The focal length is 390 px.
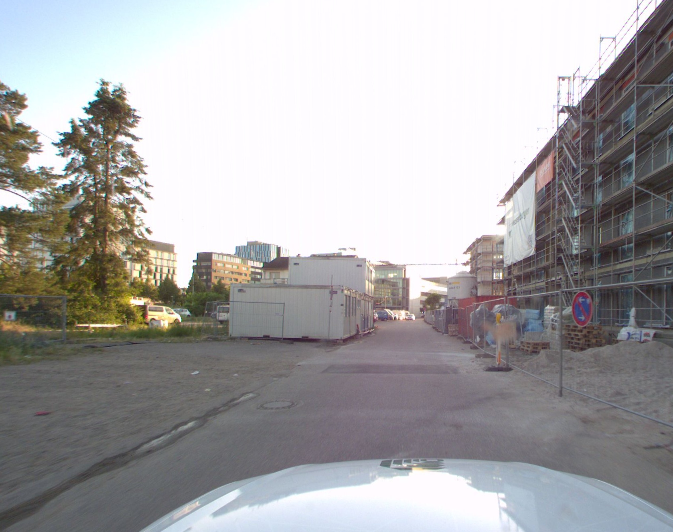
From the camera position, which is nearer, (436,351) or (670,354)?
(670,354)

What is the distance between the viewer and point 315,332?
20.7m

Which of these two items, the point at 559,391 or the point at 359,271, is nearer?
the point at 559,391

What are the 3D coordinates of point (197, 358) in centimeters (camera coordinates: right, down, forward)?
(-418, 293, 1289)

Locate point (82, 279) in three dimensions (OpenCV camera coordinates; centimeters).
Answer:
(-1963, 136, 3536)

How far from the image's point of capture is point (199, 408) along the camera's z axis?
6.53m

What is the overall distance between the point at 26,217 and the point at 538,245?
32390 millimetres

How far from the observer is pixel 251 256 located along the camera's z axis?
26.2m

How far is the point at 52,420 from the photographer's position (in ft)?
19.2

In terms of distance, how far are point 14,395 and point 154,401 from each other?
7.74 ft

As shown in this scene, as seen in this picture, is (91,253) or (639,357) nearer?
(639,357)

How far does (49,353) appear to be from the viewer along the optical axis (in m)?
13.0

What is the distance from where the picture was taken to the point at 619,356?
9013 millimetres

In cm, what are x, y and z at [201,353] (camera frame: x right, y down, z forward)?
(-457, 308, 1445)

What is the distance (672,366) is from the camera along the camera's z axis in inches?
323

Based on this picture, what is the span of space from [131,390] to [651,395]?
964 centimetres

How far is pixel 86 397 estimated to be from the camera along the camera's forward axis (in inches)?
289

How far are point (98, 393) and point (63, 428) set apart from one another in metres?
2.45

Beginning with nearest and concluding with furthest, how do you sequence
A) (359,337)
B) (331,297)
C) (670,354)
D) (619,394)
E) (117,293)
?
(619,394) → (670,354) → (331,297) → (359,337) → (117,293)

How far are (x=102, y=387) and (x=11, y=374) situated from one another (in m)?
2.86

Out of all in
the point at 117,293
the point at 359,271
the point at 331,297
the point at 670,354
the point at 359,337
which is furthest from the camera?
the point at 117,293

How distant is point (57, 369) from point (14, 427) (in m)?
5.31

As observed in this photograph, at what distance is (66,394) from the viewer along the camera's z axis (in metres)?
7.63
